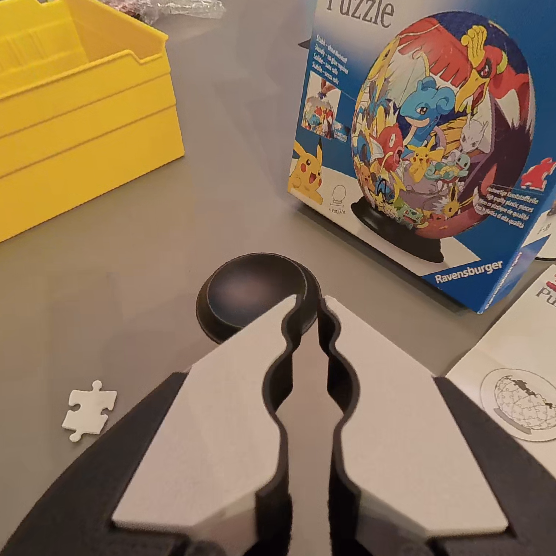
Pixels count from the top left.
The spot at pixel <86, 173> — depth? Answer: 38.5 centimetres
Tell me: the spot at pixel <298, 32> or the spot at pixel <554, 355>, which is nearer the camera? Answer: the spot at pixel <554, 355>
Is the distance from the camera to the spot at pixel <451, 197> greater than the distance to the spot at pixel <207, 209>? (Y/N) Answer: N
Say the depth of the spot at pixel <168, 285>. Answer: 32.0 centimetres
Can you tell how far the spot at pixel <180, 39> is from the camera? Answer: 67.4 centimetres
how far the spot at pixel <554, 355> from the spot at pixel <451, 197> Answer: 12.1 centimetres
